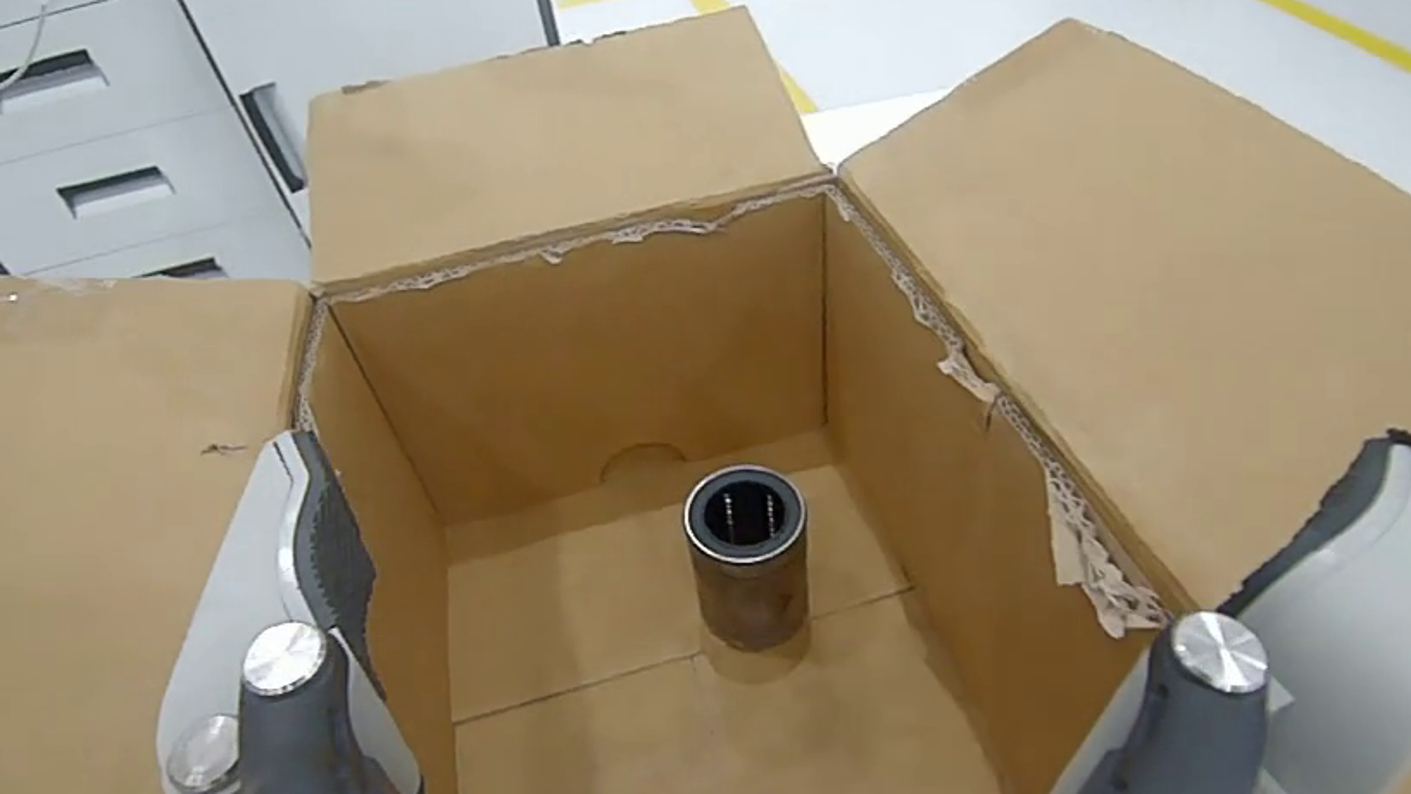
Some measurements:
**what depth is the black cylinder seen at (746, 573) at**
Its depth is about 339 millimetres.

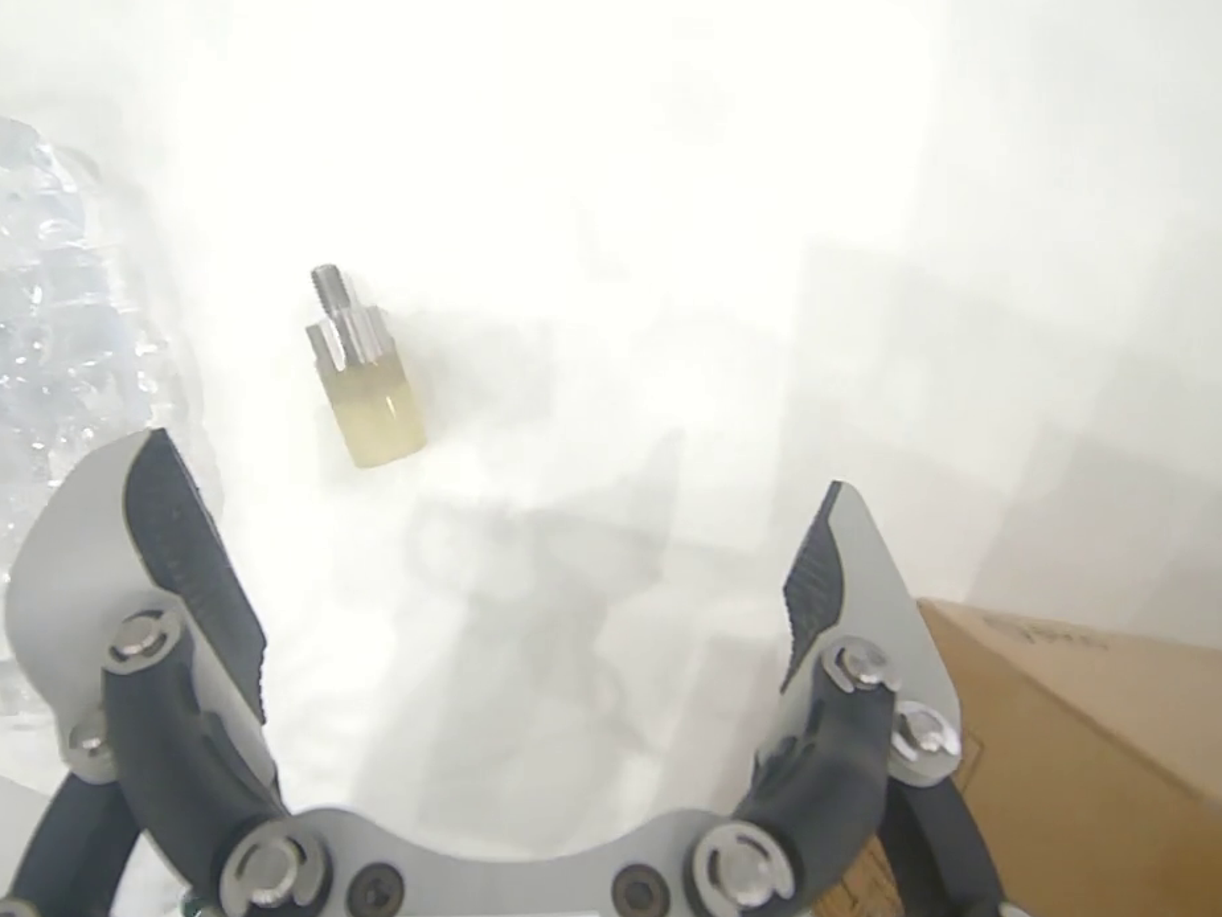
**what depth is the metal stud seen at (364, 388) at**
Its depth is about 195 millimetres.

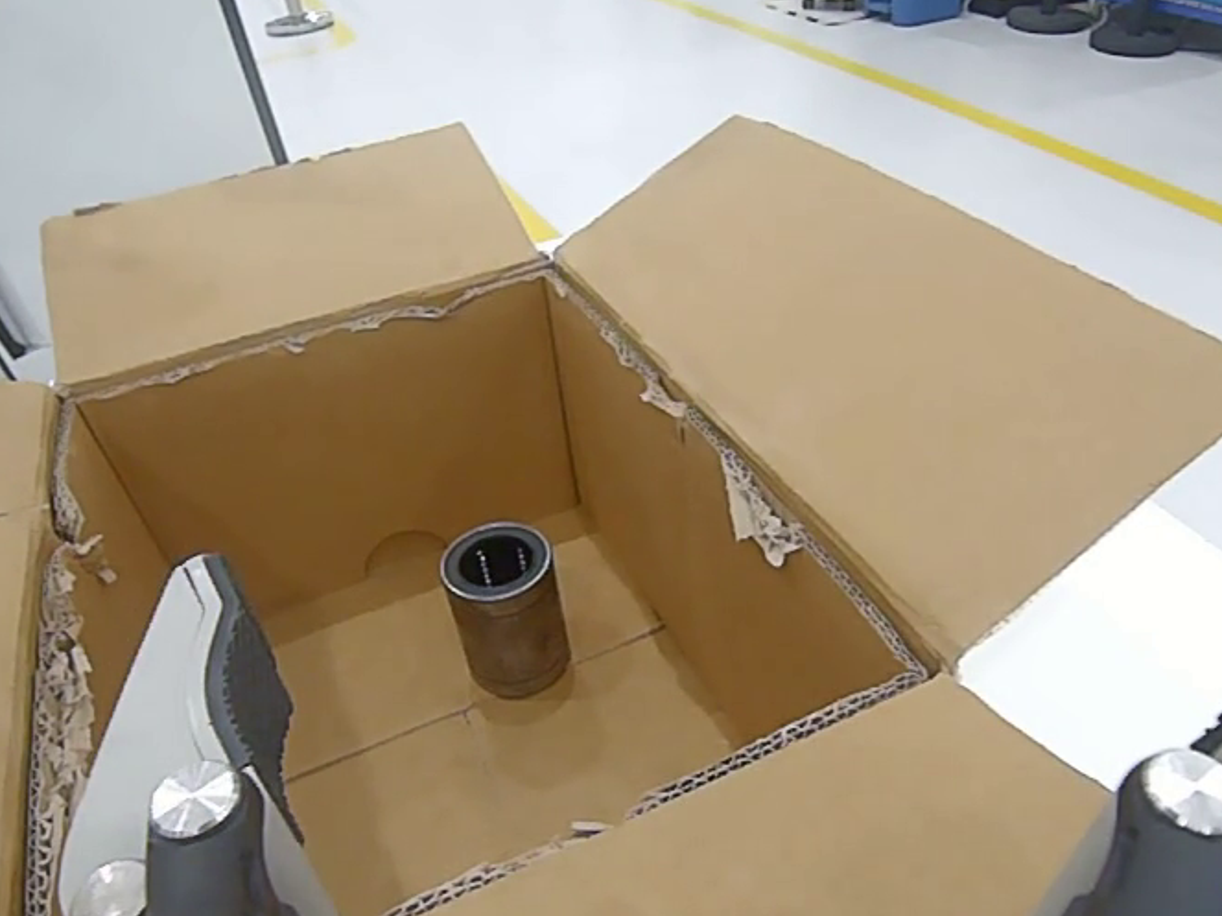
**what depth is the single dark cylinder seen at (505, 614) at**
Its depth is about 402 millimetres.

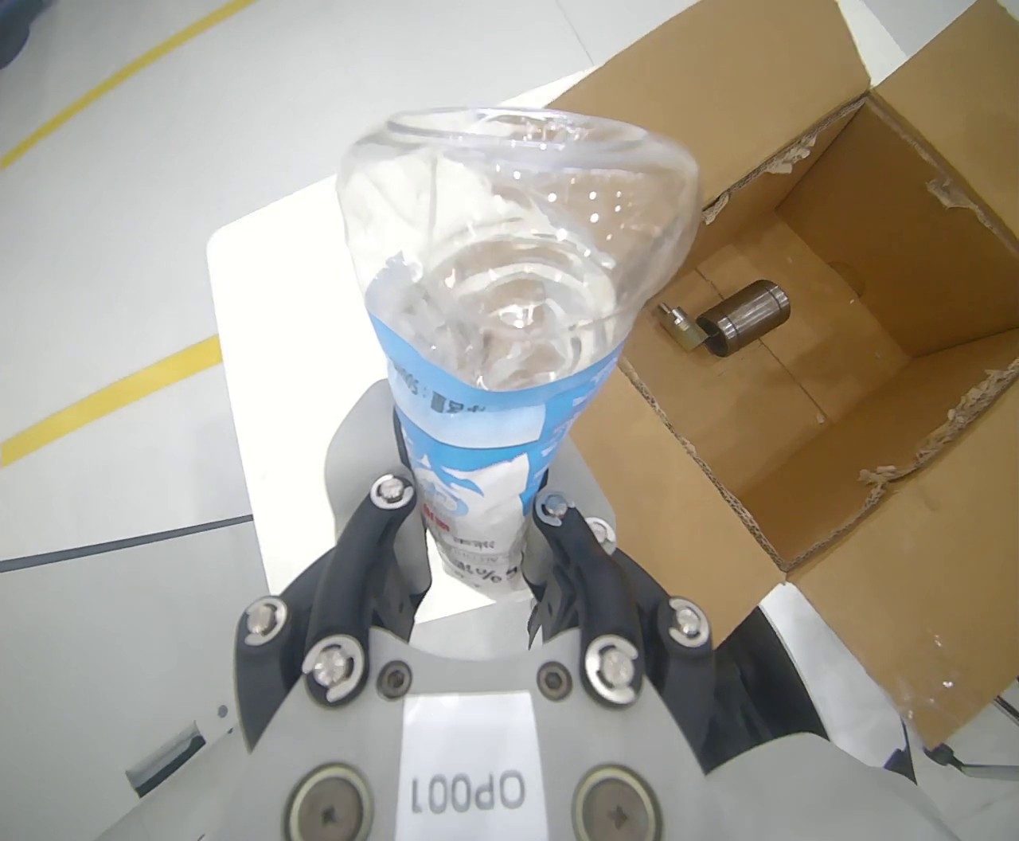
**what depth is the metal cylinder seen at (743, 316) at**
Its depth is about 361 millimetres.

